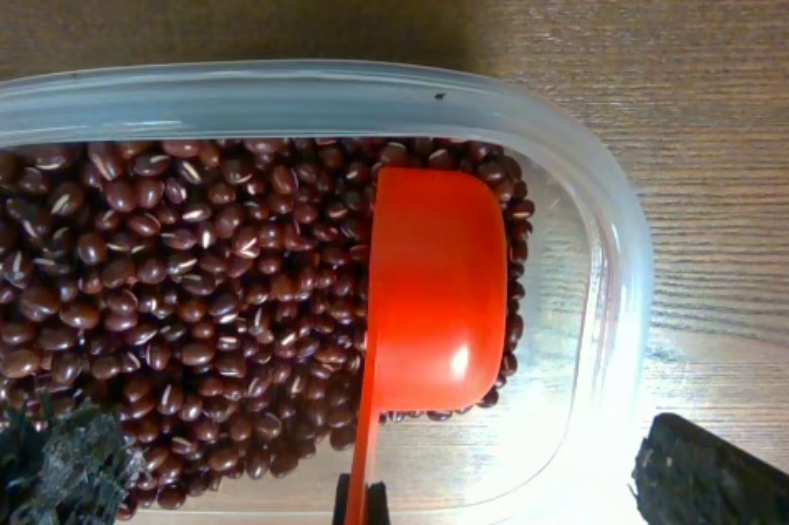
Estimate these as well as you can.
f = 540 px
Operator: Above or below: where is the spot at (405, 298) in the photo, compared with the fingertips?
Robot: above
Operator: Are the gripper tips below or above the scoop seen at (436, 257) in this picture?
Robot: below
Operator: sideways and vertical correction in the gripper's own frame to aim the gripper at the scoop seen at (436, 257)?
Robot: right by 0.010 m / up by 0.021 m
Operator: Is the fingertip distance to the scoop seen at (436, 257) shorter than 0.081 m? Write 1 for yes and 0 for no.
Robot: 1
